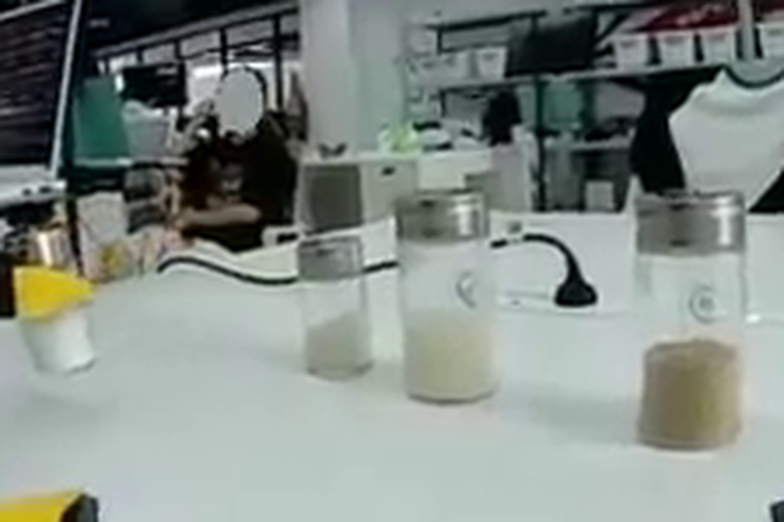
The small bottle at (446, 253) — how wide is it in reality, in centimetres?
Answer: 5 cm
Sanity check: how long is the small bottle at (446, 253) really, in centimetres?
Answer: 12 cm
